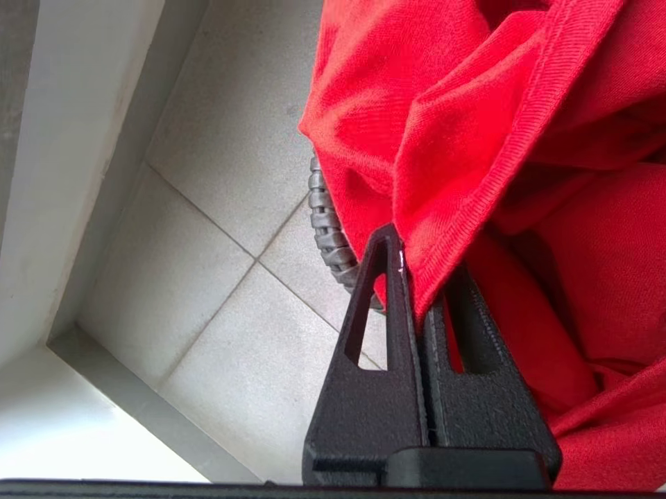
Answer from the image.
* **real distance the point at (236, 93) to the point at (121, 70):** 6 inches
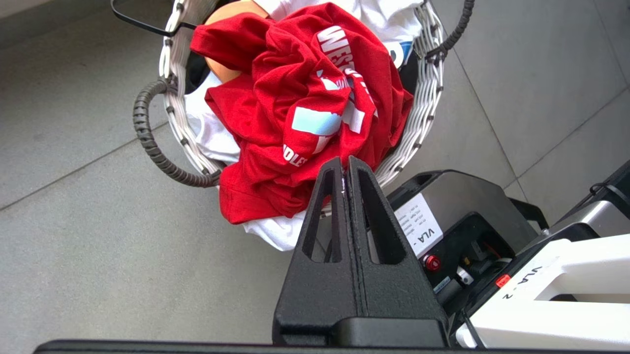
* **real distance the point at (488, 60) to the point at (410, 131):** 24 inches
